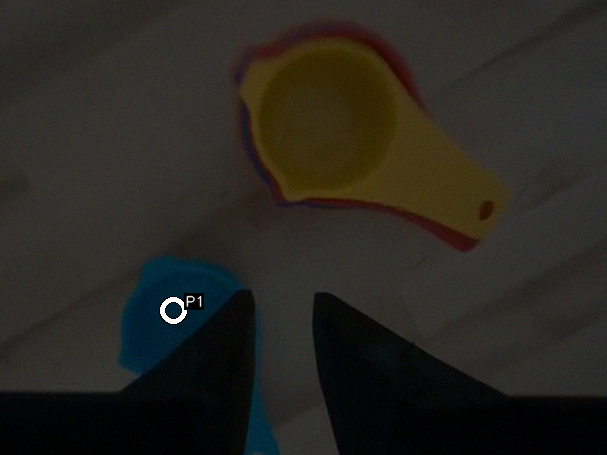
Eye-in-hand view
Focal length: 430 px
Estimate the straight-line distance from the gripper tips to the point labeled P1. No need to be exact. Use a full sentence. The distance from the fingertips to the point labeled P1 is 14 cm.
